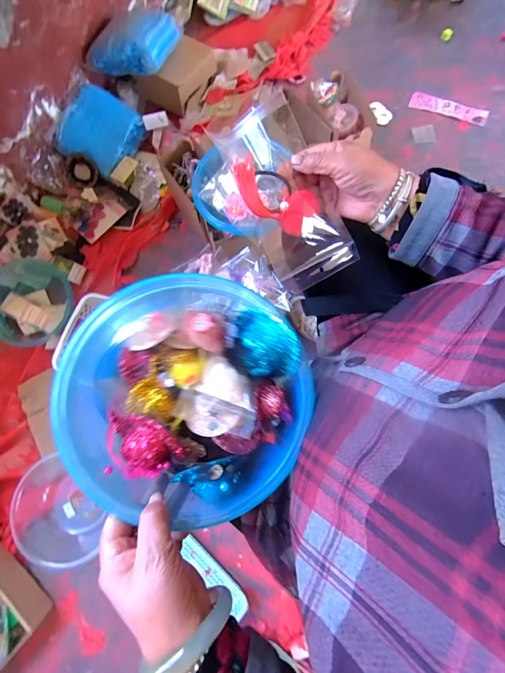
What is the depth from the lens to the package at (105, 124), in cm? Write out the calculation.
Opposite edges: (62, 111), (137, 152)
Real size across the view ≈ 25.8 cm
Size in pixels = sqrt((137 - 62)^2 + (152 - 111)^2) = 85 px
Focal length ≈ 310 px
Depth = focal length * real size / size in pixels = 310 * 25.8 / 85 = 94.1 cm
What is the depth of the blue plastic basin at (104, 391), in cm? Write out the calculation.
Opposite edges: (49, 401), (315, 401)
Real size across the view ≈ 25.0 cm
Size in pixels = 315 - 49 = 266 px
Depth = focal length * real size / size in pixels = 310 * 25.0 / 266 = 29.1 cm
